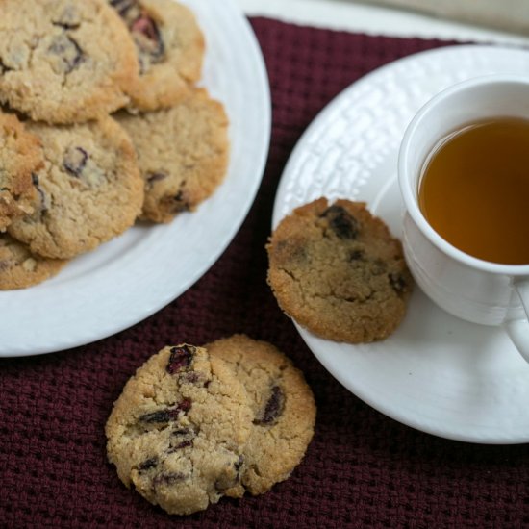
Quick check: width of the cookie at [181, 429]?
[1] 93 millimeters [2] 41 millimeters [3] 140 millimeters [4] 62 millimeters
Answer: [4]
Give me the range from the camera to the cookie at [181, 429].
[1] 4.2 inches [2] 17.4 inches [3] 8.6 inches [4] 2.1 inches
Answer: [2]
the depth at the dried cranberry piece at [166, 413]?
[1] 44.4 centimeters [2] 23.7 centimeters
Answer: [1]
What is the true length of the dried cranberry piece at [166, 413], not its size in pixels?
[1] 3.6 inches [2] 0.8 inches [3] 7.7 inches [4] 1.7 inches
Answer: [2]
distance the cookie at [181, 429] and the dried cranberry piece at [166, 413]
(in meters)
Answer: 0.008 meters
